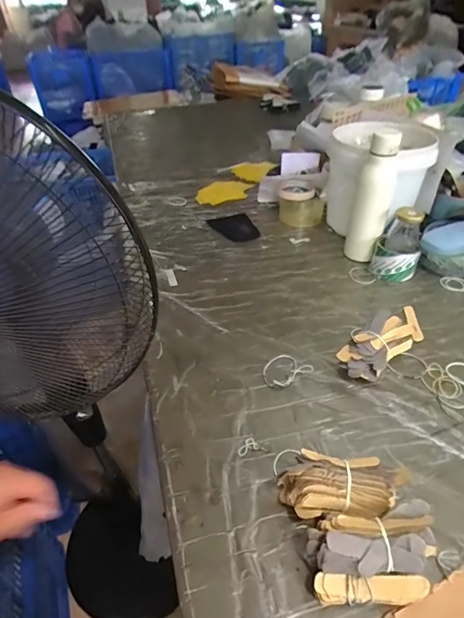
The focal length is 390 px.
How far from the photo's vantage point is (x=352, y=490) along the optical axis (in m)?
0.394

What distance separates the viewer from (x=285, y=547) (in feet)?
1.278

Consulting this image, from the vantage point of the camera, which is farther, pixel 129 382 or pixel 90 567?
pixel 90 567

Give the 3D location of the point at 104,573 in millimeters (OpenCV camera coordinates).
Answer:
(-336, 698, 1042)

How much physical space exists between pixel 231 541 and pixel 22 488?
0.690ft

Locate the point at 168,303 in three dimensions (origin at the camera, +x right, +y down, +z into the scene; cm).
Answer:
(-11.2, -0.9, 69.3)

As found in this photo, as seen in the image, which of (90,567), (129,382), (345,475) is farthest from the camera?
(90,567)

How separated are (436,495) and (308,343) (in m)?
0.265

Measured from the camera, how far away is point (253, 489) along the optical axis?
43.5 centimetres

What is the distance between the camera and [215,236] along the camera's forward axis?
904 mm

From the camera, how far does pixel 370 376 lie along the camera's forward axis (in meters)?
0.541

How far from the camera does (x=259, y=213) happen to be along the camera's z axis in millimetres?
983

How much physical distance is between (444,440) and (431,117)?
2.333 feet

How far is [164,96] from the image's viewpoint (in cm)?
212.0

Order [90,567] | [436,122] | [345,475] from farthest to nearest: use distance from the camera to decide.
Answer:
[90,567], [436,122], [345,475]

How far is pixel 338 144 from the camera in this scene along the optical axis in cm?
81.2

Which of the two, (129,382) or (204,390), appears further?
(129,382)

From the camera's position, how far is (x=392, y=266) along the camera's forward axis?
726mm

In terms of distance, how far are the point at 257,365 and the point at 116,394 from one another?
0.349 metres

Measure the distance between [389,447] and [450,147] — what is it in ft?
2.018

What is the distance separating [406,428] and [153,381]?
33.7cm

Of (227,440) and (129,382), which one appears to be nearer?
(227,440)

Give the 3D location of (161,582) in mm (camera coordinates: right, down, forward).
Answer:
(-183, 710, 1024)
